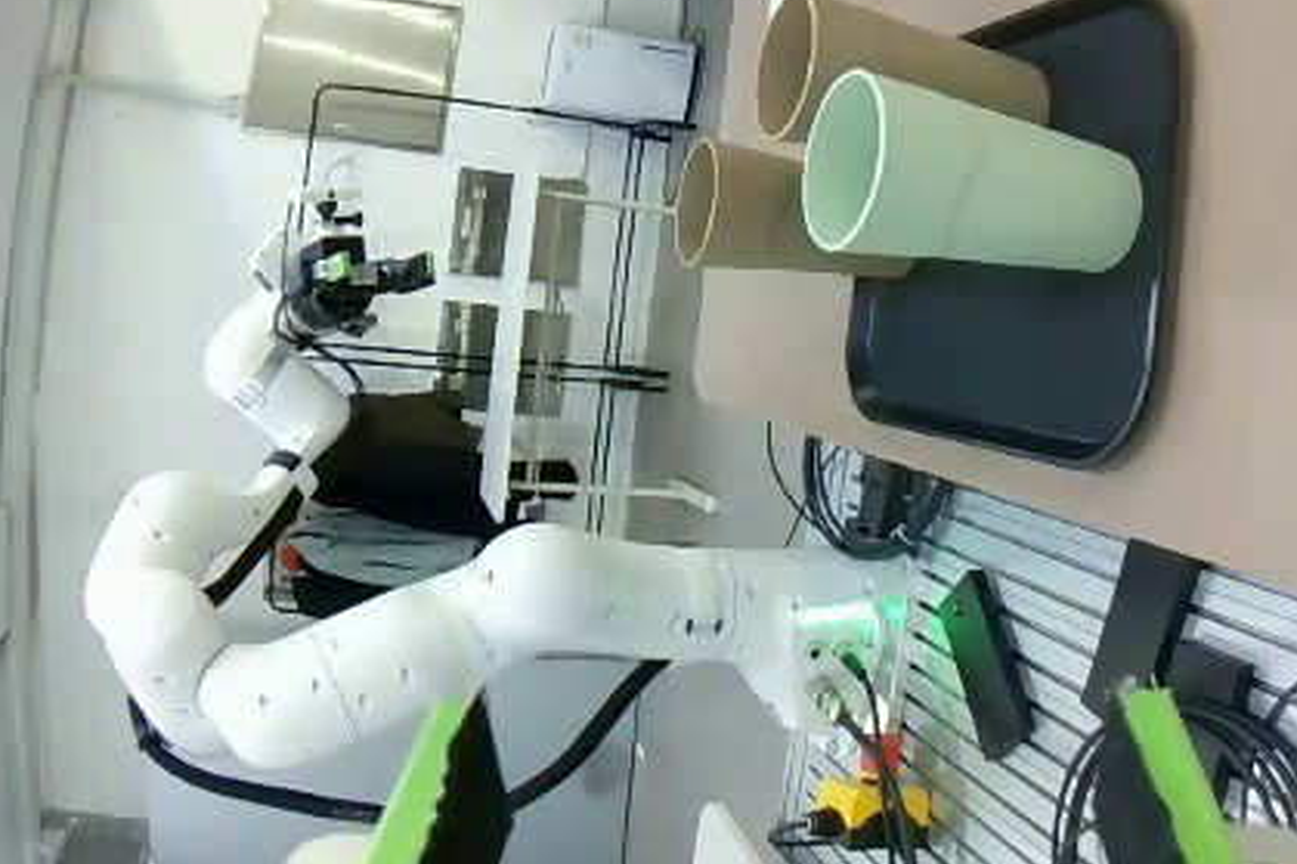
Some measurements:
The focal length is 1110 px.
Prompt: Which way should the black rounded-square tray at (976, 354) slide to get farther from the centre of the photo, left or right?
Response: Right.

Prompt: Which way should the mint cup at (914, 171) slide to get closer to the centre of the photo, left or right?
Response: Left.

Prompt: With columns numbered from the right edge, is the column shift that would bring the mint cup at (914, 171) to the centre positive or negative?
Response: Positive.

